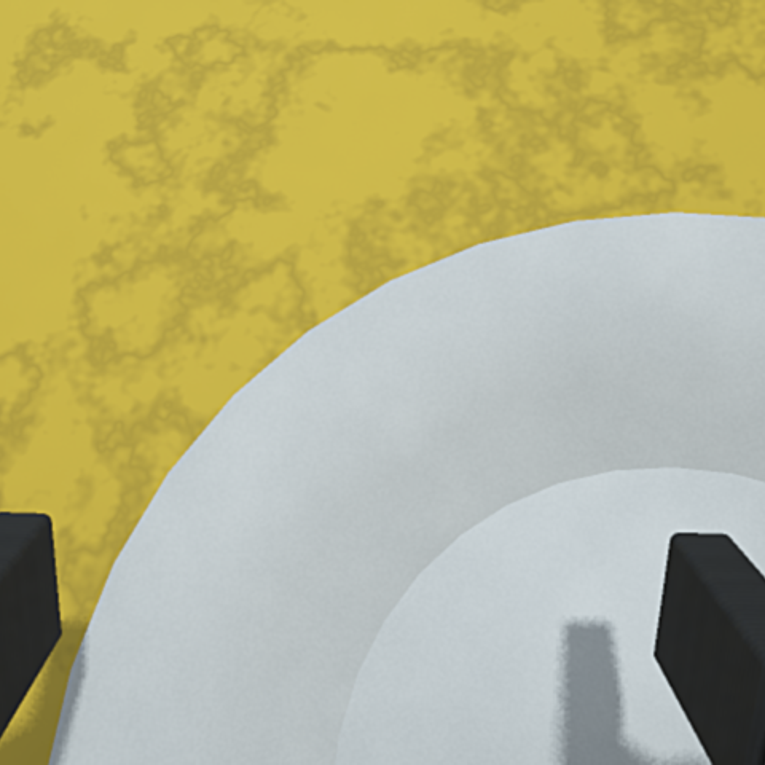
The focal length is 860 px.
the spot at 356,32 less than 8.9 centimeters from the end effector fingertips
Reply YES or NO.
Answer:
NO.
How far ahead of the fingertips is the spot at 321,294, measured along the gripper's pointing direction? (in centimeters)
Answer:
8.7
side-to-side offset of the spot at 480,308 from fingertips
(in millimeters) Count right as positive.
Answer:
25
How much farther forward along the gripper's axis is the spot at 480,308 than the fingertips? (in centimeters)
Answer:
6.2
